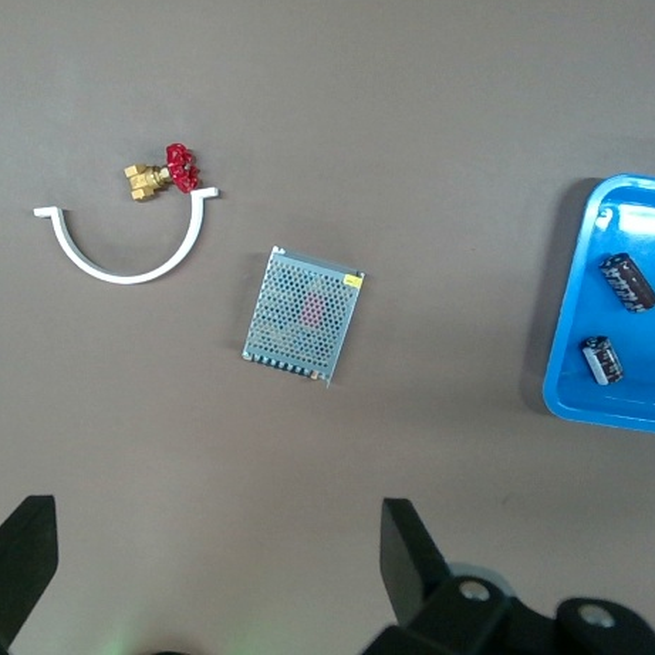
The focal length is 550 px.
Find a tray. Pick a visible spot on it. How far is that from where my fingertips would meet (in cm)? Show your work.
Where the fingertips would meet: pixel (218, 528), depth: about 16.4 cm
Tray: pixel (567, 371), depth: about 61.6 cm
Forward = object depth - fingertip depth = 61.6 - 16.4 = 45.2 cm
Right of the fingertips: about 36.5 cm
Down from the fingertips: about -0.4 cm
Total distance = sqrt(forward^2 + right^2 + down^2) = sqrt(45.2^2 + 36.5^2 + (-0.4)^2) = 58.1 cm
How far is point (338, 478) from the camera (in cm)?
64.9
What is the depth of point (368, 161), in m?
0.588
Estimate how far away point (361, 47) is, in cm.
56.9
